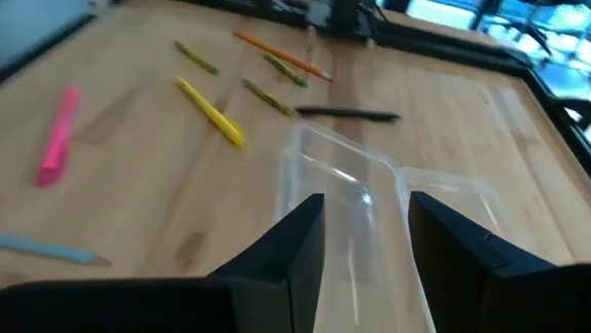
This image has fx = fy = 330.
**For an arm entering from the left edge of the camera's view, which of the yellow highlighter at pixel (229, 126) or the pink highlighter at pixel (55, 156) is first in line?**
the pink highlighter

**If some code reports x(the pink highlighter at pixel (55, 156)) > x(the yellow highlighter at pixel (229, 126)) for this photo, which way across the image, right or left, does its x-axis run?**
left

